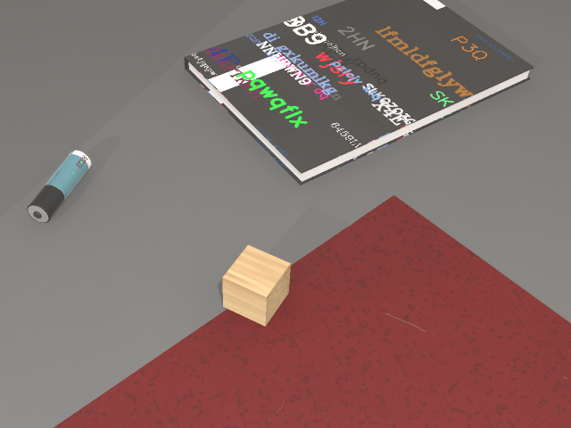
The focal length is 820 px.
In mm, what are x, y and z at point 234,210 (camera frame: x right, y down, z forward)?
(-30, -2, 486)

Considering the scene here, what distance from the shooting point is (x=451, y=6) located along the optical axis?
65.3 centimetres

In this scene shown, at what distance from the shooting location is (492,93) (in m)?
0.574

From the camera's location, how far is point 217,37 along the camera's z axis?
23.96 inches

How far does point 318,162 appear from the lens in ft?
1.646

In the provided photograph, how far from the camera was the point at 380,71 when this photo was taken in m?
0.570

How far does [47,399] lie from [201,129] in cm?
21.1

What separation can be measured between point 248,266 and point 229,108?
6.36 inches

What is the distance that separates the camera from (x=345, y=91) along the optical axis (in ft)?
1.813

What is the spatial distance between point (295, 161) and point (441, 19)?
200mm

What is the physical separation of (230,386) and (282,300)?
5.8cm

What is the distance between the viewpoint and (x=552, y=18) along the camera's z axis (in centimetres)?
64.8

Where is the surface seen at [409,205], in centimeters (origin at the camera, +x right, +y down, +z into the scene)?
(7.5, -0.5, 49.5)

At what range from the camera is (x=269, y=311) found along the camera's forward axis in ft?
1.390

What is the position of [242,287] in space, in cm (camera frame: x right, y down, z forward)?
(-2.2, 3.7, 41.4)

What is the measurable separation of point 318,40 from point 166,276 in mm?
233

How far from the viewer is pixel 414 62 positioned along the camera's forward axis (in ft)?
1.899

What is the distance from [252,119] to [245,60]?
65 mm
